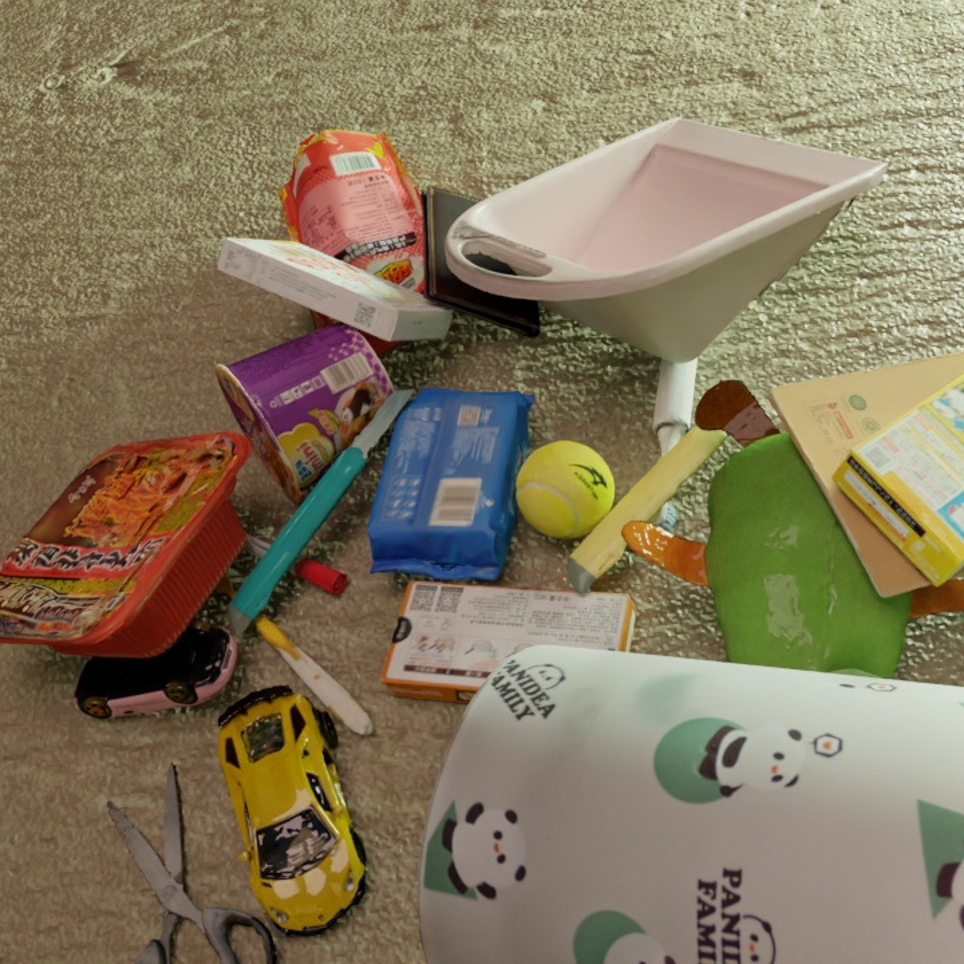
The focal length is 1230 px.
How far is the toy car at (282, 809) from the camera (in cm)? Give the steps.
Edges: (261, 690), (323, 930)
True size ~ 15.1 cm
Size in the image = sqrt((323 - 261)**2 + (930 - 690)**2) = 248 px
Distance from the camera = focal length * true size / size in the image = 1230 * 15.1 / 248 = 74.9 cm
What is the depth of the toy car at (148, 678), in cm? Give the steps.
Edges: (75, 703), (237, 650)
True size ~ 11.4 cm
Size in the image = sqrt((237 - 75)**2 + (703 - 650)**2) = 170 px
Distance from the camera = focal length * true size / size in the image = 1230 * 11.4 / 170 = 82.5 cm
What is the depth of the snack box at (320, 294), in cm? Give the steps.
Edges: (223, 241), (444, 336)
True size ~ 17.8 cm
Size in the image = sqrt((444 - 223)**2 + (336 - 241)**2) = 241 px
Distance from the camera = focal length * true size / size in the image = 1230 * 17.8 / 241 = 90.8 cm
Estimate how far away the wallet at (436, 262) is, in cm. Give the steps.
Edges: (435, 188), (525, 335)
True size ~ 13.4 cm
Size in the image = sqrt((525 - 435)**2 + (335 - 188)**2) = 172 px
Distance from the camera = focal length * true size / size in the image = 1230 * 13.4 / 172 = 95.8 cm
